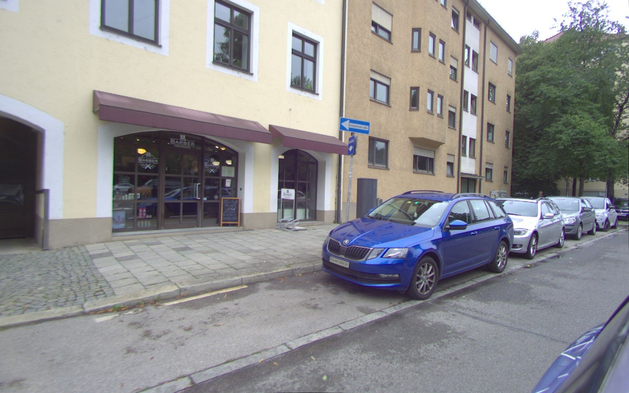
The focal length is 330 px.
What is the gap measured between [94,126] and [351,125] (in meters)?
5.74

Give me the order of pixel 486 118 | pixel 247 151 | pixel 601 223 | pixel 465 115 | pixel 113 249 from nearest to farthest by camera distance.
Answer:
pixel 113 249
pixel 247 151
pixel 601 223
pixel 465 115
pixel 486 118

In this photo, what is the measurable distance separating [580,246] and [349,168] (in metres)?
7.63

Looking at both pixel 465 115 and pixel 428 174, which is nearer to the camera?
pixel 428 174

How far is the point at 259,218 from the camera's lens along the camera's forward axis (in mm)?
10189

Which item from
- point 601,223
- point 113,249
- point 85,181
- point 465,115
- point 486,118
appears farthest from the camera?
point 486,118

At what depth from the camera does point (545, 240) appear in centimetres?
834

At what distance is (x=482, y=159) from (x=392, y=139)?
10.8m

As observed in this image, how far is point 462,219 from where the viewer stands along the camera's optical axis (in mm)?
5010

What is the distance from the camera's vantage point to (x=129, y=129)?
7.67 metres

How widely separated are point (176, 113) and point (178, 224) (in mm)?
2915

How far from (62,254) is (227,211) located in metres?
4.16

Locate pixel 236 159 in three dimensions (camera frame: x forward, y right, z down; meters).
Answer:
(10.20, -2.33, -0.99)

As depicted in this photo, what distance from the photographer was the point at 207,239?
26.3 ft

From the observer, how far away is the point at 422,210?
259 inches

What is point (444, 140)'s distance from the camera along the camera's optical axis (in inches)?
682

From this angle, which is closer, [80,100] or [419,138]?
[80,100]

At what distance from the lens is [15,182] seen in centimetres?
864

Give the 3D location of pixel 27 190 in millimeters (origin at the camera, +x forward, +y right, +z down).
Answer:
(8747, -7612, -50)

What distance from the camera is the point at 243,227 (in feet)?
32.1

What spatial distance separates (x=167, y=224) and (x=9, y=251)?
3111mm

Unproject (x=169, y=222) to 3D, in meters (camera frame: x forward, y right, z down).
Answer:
(9.98, -4.33, 0.89)

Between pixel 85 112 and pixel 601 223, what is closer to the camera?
pixel 85 112
